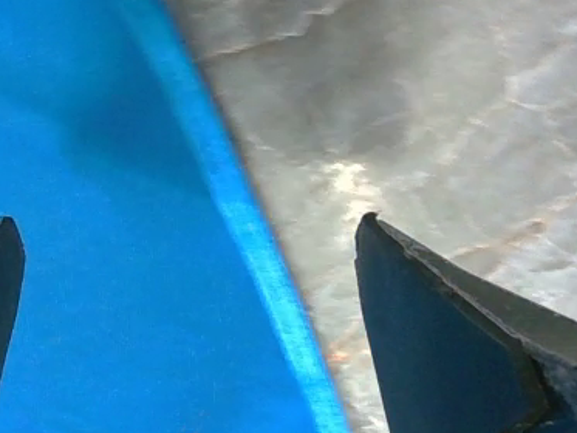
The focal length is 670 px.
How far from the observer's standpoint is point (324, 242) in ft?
0.611

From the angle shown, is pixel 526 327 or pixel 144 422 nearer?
pixel 526 327

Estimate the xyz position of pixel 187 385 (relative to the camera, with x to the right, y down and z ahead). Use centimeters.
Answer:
(-3.2, 5.2, 21.0)

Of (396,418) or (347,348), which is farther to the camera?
(347,348)

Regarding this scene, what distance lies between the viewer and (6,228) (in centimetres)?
13.1

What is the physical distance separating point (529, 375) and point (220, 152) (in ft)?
0.349

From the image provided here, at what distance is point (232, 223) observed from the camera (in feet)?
0.595

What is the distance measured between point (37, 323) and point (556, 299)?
0.487 ft

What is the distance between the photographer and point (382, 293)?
0.442 ft

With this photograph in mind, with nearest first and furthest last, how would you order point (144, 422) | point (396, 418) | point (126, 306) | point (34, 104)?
point (396, 418)
point (34, 104)
point (126, 306)
point (144, 422)

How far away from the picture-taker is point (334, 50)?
0.159m

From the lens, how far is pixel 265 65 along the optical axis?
16.0 centimetres

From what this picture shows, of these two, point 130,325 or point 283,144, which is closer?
point 283,144

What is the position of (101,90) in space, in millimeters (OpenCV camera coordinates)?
(-47, -31, 160)

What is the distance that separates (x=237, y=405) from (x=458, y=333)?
0.130 metres

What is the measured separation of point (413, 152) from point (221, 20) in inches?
2.32

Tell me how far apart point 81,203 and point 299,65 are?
0.068 metres

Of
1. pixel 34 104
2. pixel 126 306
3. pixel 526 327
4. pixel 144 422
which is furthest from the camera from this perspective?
pixel 144 422

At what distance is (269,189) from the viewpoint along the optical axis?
177 mm

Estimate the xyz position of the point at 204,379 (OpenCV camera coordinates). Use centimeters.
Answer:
(-2.6, 5.0, 20.8)

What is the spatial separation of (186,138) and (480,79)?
0.239ft

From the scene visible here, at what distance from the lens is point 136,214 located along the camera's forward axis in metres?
0.178

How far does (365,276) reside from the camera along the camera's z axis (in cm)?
14.7
